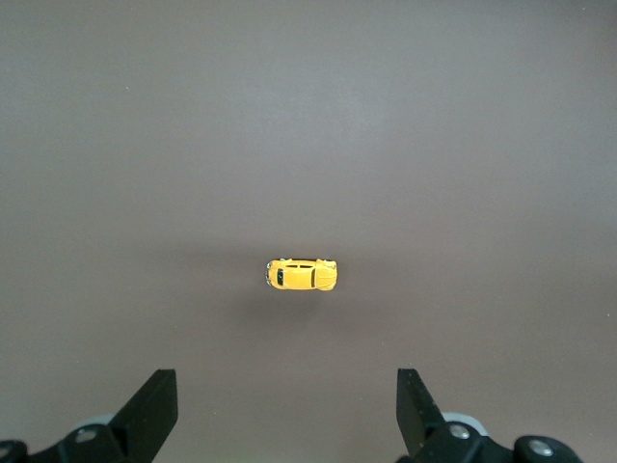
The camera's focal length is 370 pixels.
Q: What length does the yellow beetle car have? Report lengths in metres. Round it. Number only.
A: 0.11
Q: check: width of the yellow beetle car < 0.034 metres? Reply YES or NO.
A: NO
Q: Report the depth value at the yellow beetle car. Report lengths in metres. Round it. Number only.
A: 0.56
